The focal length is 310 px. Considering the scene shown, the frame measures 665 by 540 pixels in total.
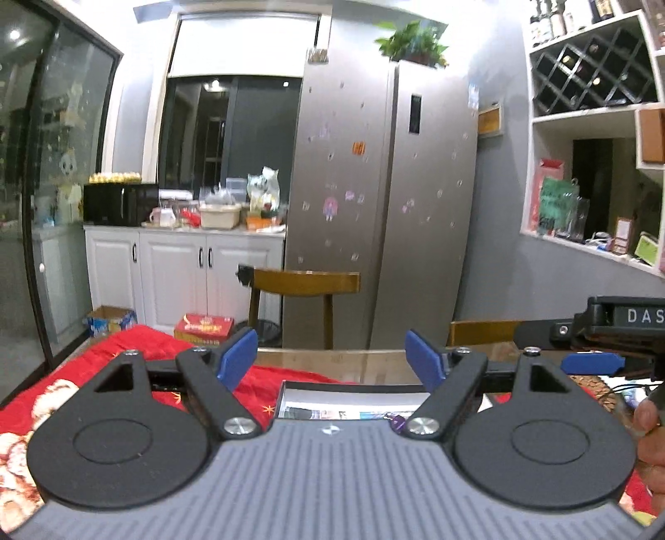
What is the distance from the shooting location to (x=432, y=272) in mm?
1544

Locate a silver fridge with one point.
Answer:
(387, 208)

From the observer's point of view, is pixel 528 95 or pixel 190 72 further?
pixel 190 72

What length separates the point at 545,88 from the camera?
972 mm

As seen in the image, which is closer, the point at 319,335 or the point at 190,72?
the point at 319,335

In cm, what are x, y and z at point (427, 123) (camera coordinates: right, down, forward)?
(46.1, -67.4, 136.6)

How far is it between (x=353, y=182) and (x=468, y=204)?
62.7 cm

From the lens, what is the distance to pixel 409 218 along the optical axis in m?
1.461

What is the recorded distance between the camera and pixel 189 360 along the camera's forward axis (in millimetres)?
86

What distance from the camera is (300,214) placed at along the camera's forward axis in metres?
1.386

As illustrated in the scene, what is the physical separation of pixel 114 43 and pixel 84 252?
1.548 meters

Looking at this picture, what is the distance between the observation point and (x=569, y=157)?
3.717 ft

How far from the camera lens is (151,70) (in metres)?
1.712

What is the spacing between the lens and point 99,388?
0.211 ft

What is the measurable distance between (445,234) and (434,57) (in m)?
1.008

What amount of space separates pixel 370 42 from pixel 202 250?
6.134 feet

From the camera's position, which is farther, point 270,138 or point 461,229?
point 270,138

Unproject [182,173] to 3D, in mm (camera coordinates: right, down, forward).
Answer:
(-1112, -657, 2053)

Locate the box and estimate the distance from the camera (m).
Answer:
[353, 389], 0.431 m
